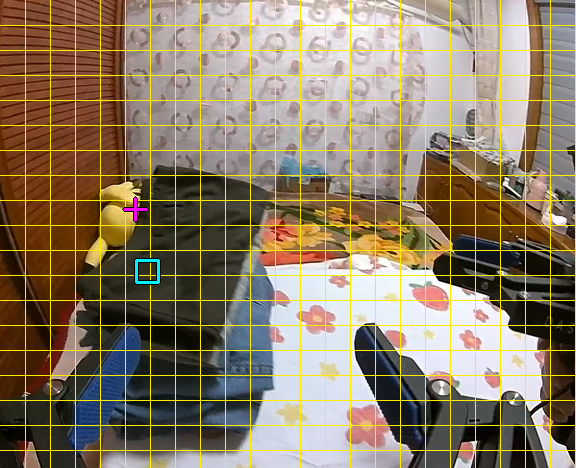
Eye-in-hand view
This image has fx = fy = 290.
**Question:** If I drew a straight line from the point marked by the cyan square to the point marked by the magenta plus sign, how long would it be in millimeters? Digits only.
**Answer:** 734

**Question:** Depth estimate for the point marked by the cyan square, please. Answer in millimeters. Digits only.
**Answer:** 212

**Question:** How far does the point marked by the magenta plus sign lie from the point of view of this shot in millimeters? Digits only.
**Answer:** 836

